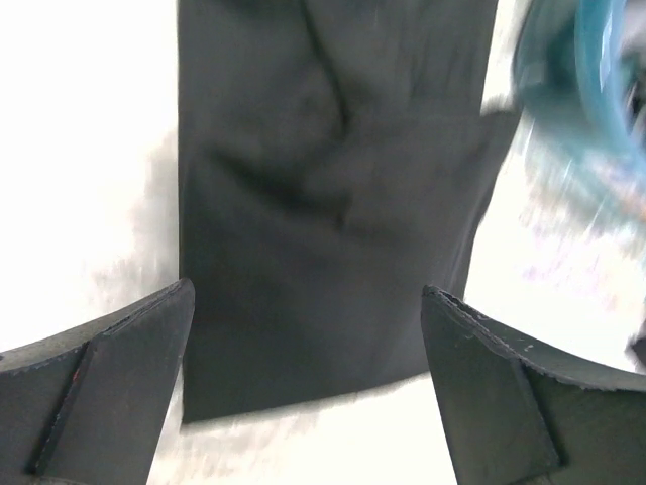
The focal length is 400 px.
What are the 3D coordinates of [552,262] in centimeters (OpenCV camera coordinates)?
(22.2, 1.6, 37.6)

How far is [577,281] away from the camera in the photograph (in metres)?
0.404

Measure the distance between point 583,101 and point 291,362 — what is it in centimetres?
25.5

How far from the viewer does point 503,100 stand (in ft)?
1.002

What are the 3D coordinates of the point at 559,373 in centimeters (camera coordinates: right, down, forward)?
(4.3, 2.3, 7.0)

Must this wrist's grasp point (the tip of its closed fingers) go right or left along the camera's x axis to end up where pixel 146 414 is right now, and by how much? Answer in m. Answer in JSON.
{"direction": "left", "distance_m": 0.044}

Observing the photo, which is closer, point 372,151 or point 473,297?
point 372,151

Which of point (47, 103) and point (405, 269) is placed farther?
point (405, 269)

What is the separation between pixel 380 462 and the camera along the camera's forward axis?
323 millimetres

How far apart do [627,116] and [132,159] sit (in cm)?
28.9

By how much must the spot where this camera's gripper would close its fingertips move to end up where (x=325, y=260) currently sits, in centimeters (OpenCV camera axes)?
(0.9, -0.8, 11.1)

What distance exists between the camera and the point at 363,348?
0.290m

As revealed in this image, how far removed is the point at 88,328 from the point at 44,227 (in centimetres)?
12.1

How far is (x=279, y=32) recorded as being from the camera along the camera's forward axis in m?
0.218

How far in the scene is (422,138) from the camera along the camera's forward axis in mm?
277

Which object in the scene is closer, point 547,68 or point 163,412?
point 163,412

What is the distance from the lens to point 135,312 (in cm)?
10.9

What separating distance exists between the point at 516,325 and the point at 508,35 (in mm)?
250

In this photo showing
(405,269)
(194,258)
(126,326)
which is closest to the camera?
(126,326)

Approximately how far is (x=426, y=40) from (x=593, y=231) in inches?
10.84

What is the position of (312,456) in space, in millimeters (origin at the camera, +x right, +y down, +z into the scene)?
(-7, 156, 290)

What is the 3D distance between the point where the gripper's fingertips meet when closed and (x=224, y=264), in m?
0.095

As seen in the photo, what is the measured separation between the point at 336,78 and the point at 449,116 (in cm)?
9.9

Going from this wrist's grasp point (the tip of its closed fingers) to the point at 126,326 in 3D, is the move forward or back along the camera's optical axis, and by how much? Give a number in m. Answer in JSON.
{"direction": "back", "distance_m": 0.050}

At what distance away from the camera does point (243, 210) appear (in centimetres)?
22.8

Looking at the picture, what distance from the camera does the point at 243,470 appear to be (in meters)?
0.265

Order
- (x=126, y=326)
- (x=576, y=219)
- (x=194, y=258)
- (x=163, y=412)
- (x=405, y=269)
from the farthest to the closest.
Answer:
1. (x=576, y=219)
2. (x=405, y=269)
3. (x=194, y=258)
4. (x=163, y=412)
5. (x=126, y=326)
